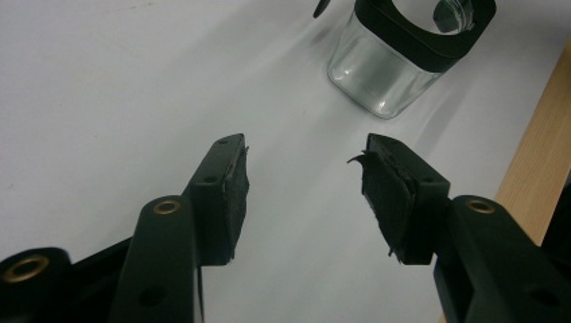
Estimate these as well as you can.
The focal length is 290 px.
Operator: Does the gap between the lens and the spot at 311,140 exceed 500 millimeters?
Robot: No
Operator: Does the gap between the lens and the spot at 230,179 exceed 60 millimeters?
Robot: Yes
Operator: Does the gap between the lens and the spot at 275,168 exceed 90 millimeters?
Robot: Yes
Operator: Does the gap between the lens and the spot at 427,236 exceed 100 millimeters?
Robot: No
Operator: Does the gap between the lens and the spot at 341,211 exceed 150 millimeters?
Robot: Yes
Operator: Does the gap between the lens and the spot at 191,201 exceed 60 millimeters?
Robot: Yes
